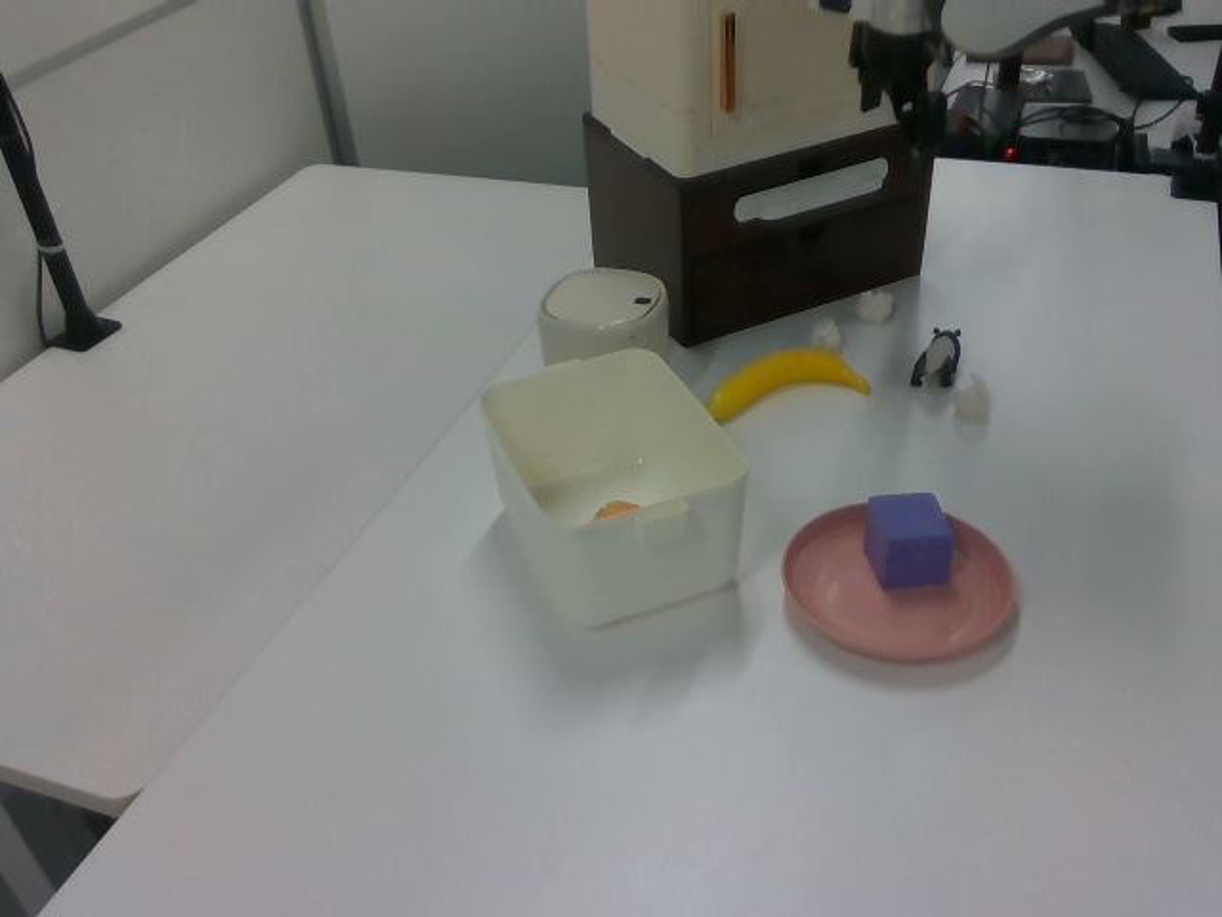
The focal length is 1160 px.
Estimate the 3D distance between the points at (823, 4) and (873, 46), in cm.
6.4
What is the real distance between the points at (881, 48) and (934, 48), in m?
0.052
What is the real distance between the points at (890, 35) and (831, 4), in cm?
6.2
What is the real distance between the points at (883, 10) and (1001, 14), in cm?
16.8
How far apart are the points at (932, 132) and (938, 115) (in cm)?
3.1
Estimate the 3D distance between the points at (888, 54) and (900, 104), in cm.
6.6
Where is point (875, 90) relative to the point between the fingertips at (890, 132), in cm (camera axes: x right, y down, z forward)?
-1.6, -4.6, 0.3
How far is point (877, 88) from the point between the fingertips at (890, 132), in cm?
4.9
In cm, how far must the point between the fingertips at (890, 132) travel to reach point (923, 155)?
5.9
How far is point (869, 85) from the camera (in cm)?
123.1
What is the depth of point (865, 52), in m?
1.129
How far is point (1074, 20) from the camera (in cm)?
91.0
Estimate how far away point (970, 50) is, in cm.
95.4
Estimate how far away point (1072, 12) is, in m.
0.903
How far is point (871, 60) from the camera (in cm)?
112.5
